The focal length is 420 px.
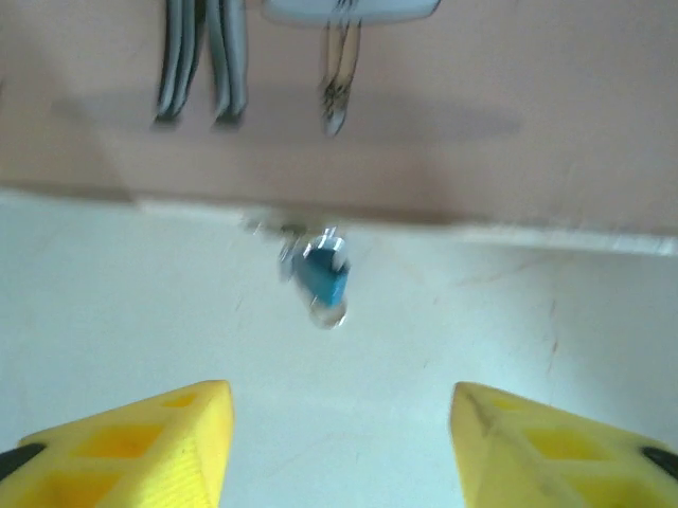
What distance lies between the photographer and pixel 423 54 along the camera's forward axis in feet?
0.28

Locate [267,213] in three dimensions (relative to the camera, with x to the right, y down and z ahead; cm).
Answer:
(-1.6, -0.9, 9.3)

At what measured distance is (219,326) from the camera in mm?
189

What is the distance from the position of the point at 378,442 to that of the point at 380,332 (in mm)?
50

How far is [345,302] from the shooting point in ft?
0.58

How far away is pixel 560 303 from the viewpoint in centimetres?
16.2

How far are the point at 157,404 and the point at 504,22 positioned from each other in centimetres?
10.2

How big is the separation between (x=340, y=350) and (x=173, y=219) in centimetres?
9.5

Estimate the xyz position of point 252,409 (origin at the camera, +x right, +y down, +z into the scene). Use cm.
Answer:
(-3.9, 7.1, 19.0)

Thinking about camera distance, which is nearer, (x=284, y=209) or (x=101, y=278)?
(x=284, y=209)

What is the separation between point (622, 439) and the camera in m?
0.07

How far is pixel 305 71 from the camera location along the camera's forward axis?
88 millimetres

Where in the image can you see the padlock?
[318, 273]

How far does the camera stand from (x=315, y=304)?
0.18 metres

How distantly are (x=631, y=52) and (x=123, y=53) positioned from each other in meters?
0.11

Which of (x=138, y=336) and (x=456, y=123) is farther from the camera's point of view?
(x=138, y=336)

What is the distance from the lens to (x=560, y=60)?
8.2 centimetres

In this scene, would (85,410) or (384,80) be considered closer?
(384,80)
